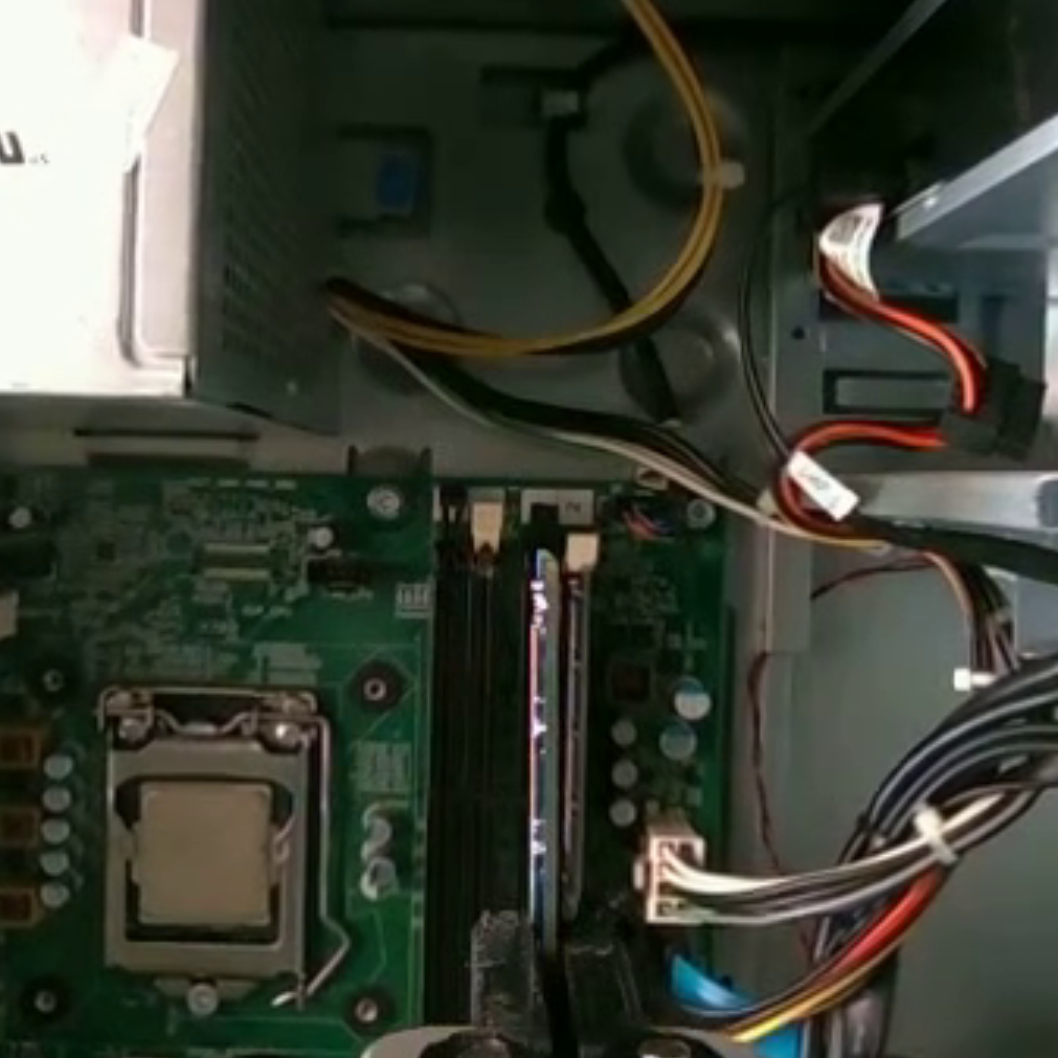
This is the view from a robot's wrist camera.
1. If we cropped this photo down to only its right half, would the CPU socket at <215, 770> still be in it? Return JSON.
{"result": "no"}
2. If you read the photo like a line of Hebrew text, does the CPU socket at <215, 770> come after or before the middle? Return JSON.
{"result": "after"}
